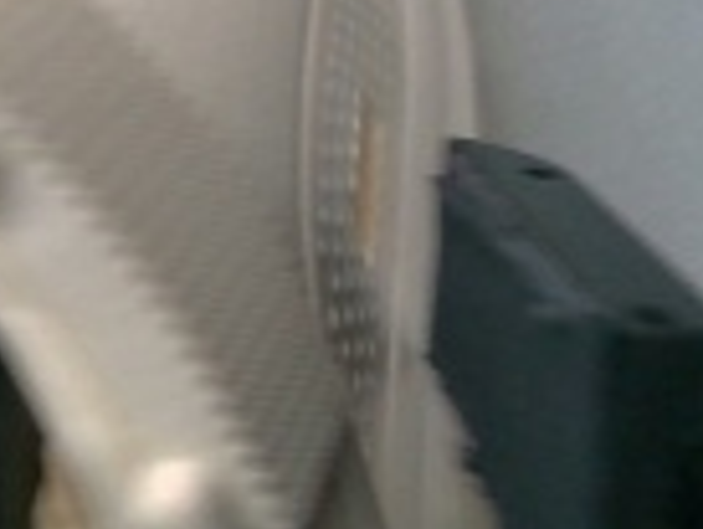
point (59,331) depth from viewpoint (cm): 7.1
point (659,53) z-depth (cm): 15.1
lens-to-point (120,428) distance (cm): 7.3
